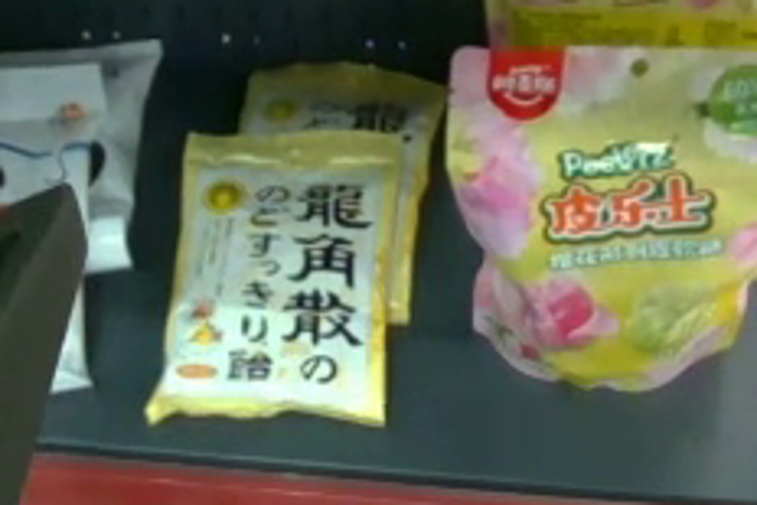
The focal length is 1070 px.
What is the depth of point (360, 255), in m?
0.624
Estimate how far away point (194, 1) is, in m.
0.697
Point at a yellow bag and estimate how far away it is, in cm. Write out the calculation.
Location: (275, 324)
Endpoints: (176, 271), (385, 285)
Size in the image = √((385 − 176)² + (285 − 271)²) = 209 px
True size ≈ 12.3 cm
Depth = focal length × true size / size in the image = 1070 × 12.3 / 209 = 63.0 cm
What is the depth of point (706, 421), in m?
0.611
